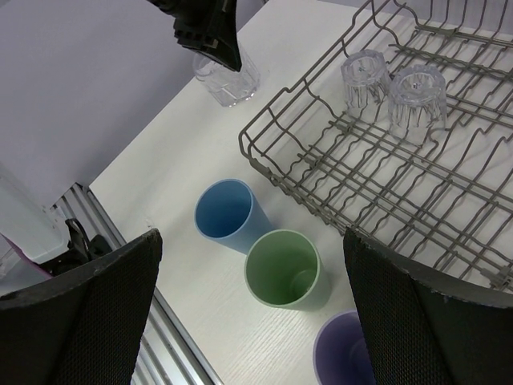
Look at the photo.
Operator: With x growing to the right, is centre_x minus the purple tumbler's x less than zero?
Robot: Yes.
Operator: If the blue cup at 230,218 started tipping sideways toward the purple tumbler, which side of the blue cup, right or left as the camera sees it, would need a brace?
Robot: Right.
Operator: Going from the top of the image toward the bottom, which do you get to later: the blue cup or the purple tumbler?
Robot: The purple tumbler.
Operator: When a scanner sweeps this picture from top to bottom, does it reach the blue cup later than the purple tumbler?
Robot: No.
Operator: Which image half, left or right, should the arm drop a lid in so it is on the other side from the part of the dish rack at 434,200?
Robot: Left.
